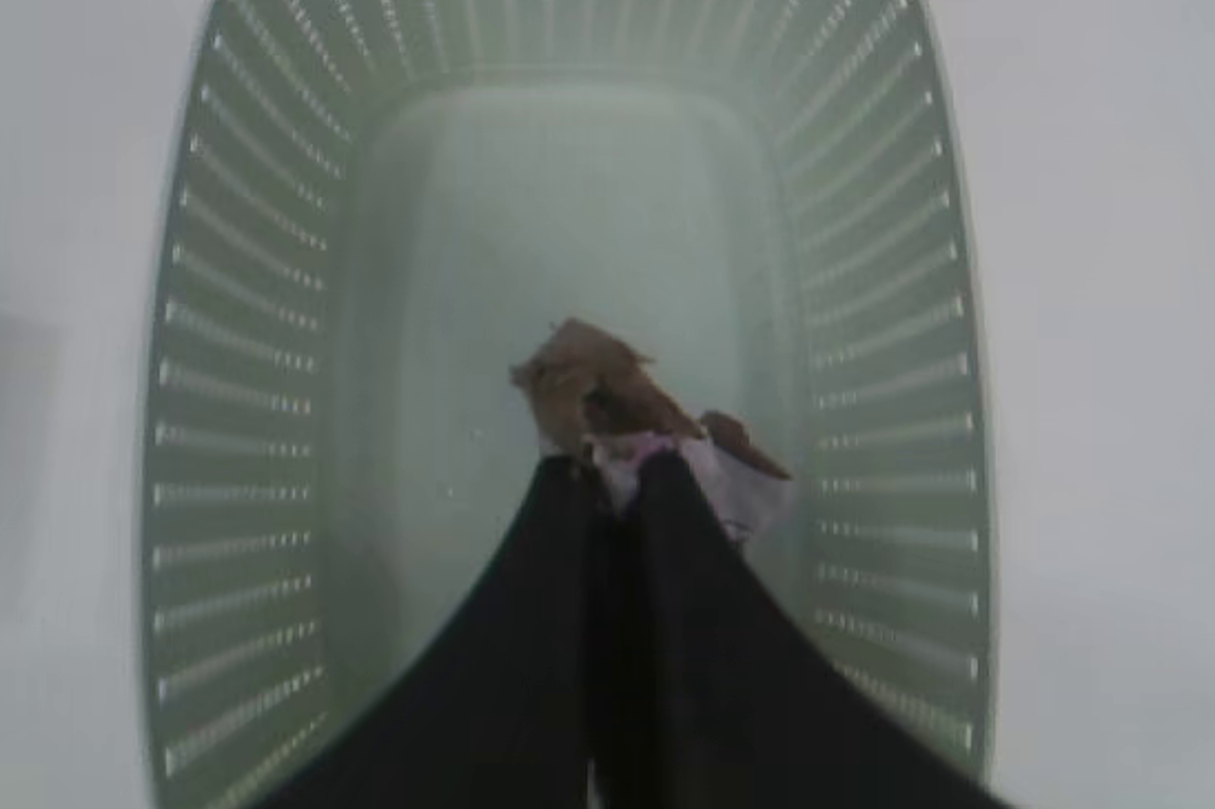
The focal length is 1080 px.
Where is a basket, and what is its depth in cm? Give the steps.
Position in the image: (238, 439)
Edges: (149, 341), (967, 281)
Span in pixels = sqrt((967 - 149)^2 + (341 - 281)^2) = 820 px
Physical span ≈ 16.1 cm
Distance = focal length * physical span / span in pixels = 1080 * 16.1 / 820 = 21.2 cm
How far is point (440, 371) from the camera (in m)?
0.296
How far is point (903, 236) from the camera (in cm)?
24.7
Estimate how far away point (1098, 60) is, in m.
0.332
